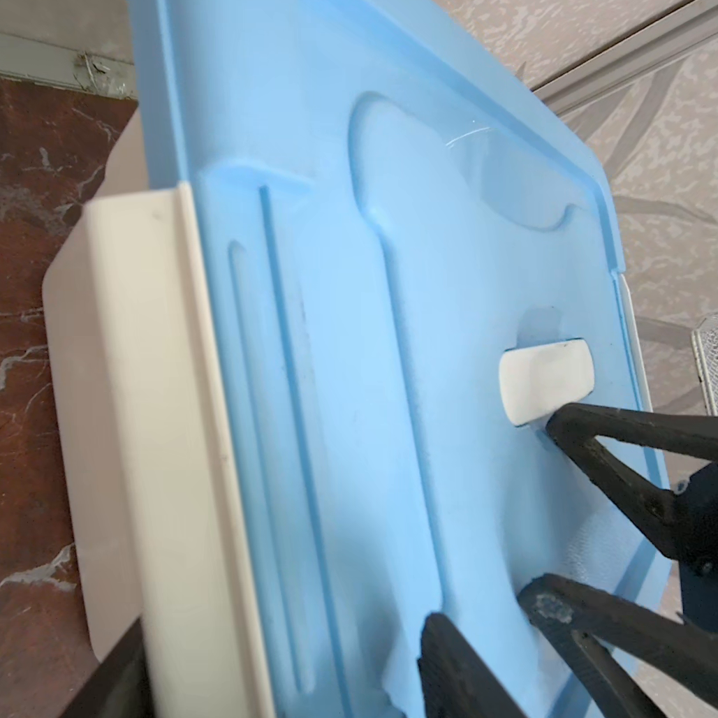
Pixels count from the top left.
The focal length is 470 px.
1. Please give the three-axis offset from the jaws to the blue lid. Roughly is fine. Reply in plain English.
For the tool tip to get to the blue lid, move it 0.03 m to the right, 0.07 m up and 0.07 m forward.
